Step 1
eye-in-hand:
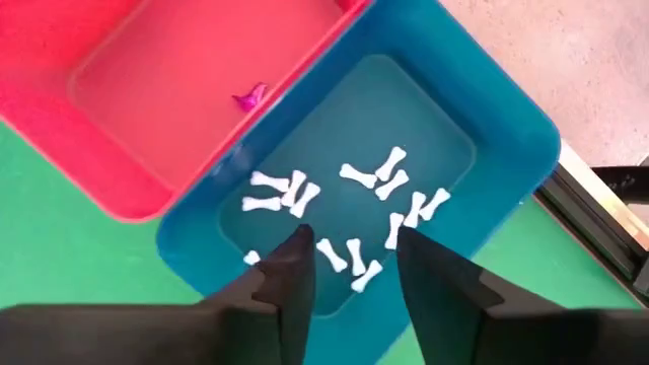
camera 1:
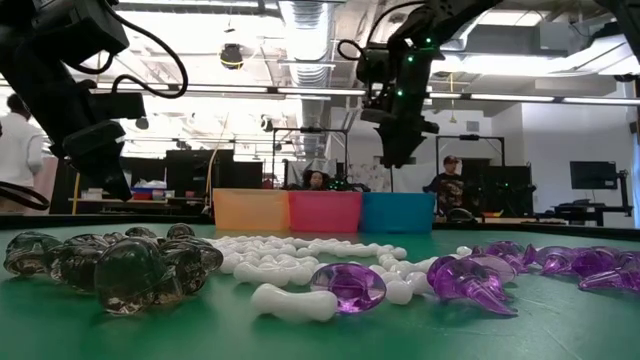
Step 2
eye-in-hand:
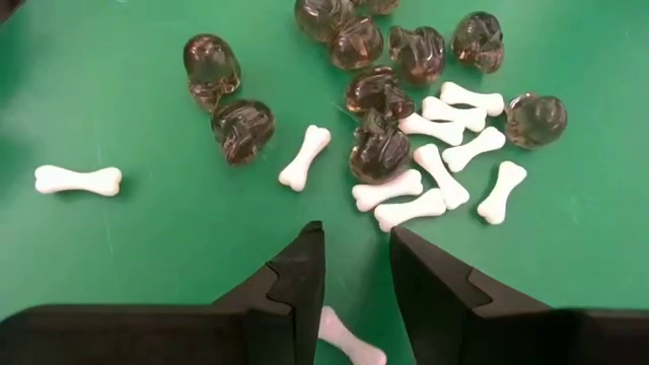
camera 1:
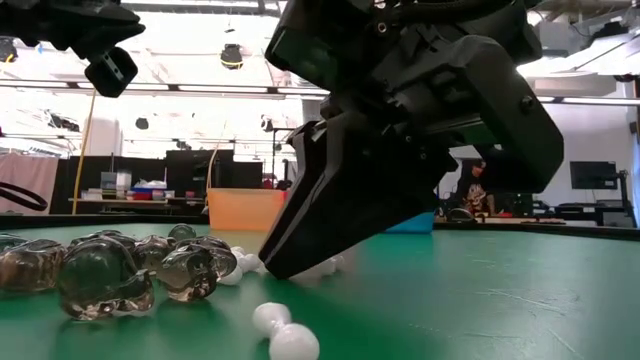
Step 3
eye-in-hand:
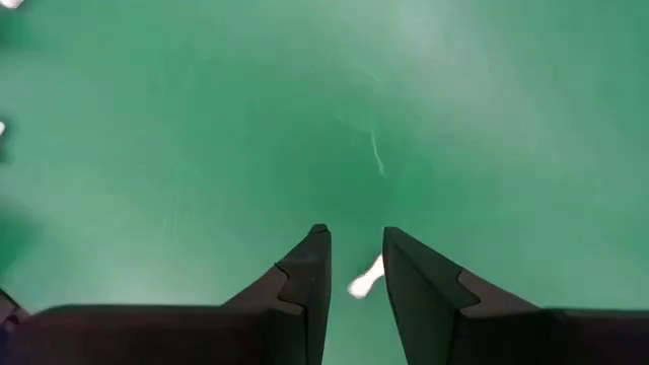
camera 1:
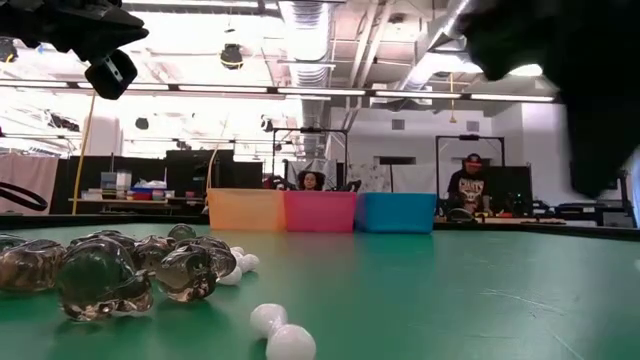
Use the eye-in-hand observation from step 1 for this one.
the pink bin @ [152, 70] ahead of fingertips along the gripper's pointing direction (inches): 5
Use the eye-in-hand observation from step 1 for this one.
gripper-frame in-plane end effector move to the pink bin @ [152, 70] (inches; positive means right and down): (-5, -2)
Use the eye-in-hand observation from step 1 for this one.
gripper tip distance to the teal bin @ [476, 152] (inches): 6
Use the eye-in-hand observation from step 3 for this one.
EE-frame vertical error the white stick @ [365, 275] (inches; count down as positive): 2
